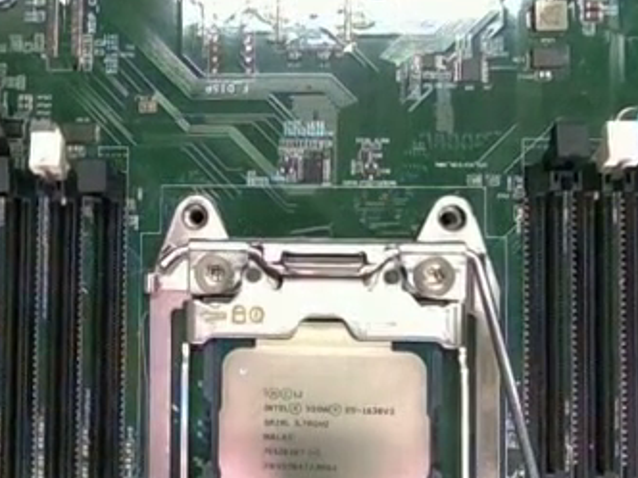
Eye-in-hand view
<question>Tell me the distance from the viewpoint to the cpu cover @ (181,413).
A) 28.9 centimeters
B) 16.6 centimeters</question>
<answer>B</answer>
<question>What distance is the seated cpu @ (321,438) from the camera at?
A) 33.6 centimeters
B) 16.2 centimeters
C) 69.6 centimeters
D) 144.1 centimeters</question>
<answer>B</answer>
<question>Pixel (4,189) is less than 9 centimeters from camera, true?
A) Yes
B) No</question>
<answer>B</answer>
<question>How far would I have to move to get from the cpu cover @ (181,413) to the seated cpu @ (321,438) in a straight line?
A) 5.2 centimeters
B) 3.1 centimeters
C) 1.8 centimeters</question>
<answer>B</answer>
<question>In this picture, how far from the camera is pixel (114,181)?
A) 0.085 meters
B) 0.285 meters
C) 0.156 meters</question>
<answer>C</answer>
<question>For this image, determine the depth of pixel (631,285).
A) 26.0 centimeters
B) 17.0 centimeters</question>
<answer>B</answer>
